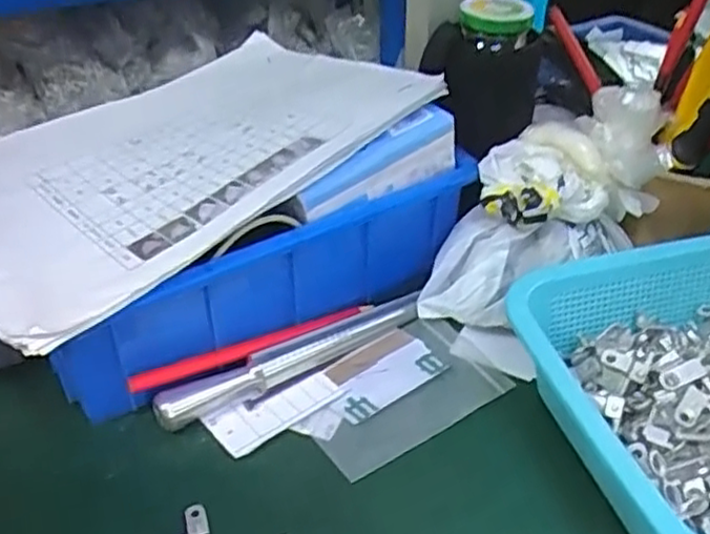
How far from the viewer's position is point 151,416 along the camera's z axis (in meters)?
0.411

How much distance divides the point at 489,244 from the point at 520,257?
0.068ft

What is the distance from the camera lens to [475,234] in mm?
468

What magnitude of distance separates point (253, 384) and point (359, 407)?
0.064m

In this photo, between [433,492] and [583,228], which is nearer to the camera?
[433,492]

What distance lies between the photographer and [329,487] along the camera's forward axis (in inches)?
14.79

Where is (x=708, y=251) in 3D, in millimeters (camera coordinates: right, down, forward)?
(209, -9, 424)

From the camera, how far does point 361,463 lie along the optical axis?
38.8cm

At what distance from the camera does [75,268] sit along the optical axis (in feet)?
1.261

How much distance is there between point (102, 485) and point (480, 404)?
21.5 centimetres

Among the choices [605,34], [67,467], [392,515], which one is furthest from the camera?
[605,34]

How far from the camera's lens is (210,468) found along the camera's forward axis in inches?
15.23

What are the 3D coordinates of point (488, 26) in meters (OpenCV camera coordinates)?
(0.086, -0.155, 0.461)

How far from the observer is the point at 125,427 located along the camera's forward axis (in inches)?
16.25

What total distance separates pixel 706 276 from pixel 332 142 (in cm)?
23.7

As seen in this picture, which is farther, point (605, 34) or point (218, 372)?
point (605, 34)

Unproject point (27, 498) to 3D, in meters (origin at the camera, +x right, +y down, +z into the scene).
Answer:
(-0.173, 0.123, 0.379)

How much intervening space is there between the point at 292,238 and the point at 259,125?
103mm

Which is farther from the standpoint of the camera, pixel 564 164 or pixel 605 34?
pixel 605 34

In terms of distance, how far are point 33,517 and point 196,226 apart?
175 mm

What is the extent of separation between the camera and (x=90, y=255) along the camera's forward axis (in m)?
0.394

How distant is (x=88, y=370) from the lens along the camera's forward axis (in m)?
0.404

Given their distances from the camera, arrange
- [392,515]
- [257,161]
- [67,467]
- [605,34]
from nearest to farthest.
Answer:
[392,515]
[67,467]
[257,161]
[605,34]
